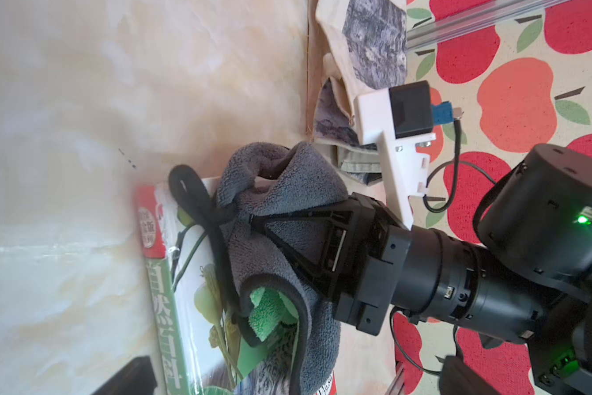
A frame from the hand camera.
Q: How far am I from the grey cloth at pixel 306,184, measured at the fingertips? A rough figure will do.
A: About 11 cm
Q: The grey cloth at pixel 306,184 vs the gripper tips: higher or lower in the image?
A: Higher
